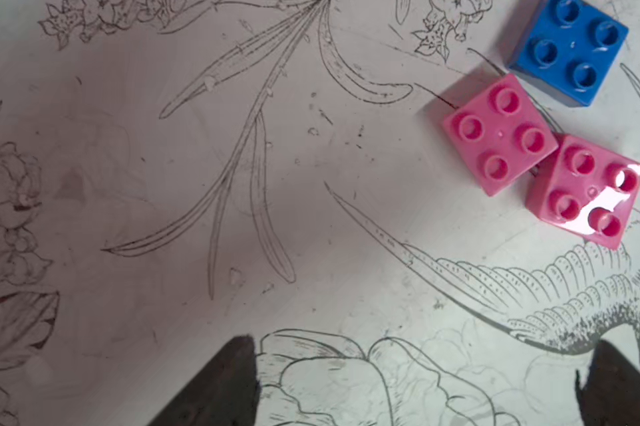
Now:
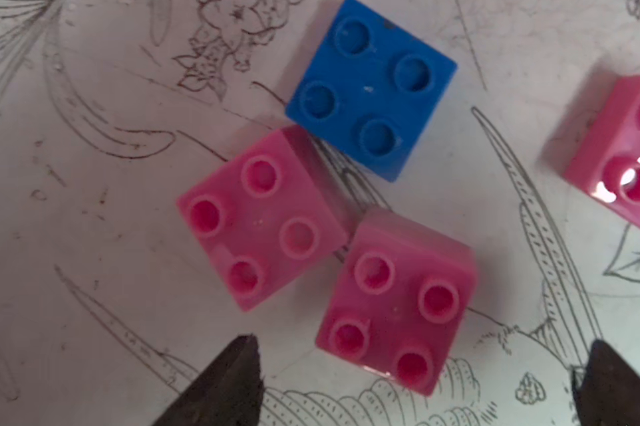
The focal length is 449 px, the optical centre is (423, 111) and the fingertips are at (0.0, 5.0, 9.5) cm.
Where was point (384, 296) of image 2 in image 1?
[590, 178]
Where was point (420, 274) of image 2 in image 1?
[610, 164]
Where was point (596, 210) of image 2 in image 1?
out of view
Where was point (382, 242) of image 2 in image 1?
[585, 145]
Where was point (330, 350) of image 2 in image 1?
[553, 219]
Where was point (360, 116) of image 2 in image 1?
[569, 62]
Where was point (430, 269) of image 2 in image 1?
[616, 162]
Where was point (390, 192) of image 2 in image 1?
[568, 121]
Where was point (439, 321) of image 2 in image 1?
[626, 194]
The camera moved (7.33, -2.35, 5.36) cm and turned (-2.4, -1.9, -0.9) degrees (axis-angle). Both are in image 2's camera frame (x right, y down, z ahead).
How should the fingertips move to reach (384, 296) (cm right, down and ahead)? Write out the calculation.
Match in image 1: (590, 178)
Lens distortion: small
Without the rotation = (590, 178) rotated by (2.4, 1.9, 0.9) degrees = (605, 162)
Shift in x = 605 - 384 = 221 px
Pixels from centre = 605 - 423 = 182 px
Depth = (focal length * move right - pixels from centre * move ahead) / shift = (449 * 7.33 - 182 * 5.36) / 221 = (3291.17 - 975.52) / 221 = 2315.65 / 221 = 10.5 cm
Right of the camera: about -0.9 cm
Down from the camera: about 4.1 cm
From the fingertips = (right, down, depth) - fingertips = (-0.9, 4.1, 10.5) - (0.0, 5.0, 9.5) = (-0.9, -0.9, 1.0) cm
Is that point where the fingertips would close? maybe
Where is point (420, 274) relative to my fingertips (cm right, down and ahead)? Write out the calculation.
Match in image 1: (610, 164)
Lens distortion: small
Without the rotation = (610, 164) rotated by (2.4, 1.9, 0.9) degrees = (626, 149)
Shift in x = 626 - 420 = 206 px
Pixels from centre = 626 - 423 = 203 px
Depth = (focal length * move right - pixels from centre * move ahead) / shift = (449 * 7.33 - 203 * 5.36) / 206 = (3291.17 - 1088.08) / 206 = 2203.09 / 206 = 10.7 cm
Right of the camera: about -0.1 cm
Down from the camera: about 3.6 cm
From the fingertips = (right, down, depth) - fingertips = (-0.1, 3.6, 10.7) - (0.0, 5.0, 9.5) = (-0.1, -1.4, 1.2) cm
Is that point where the fingertips would close? no
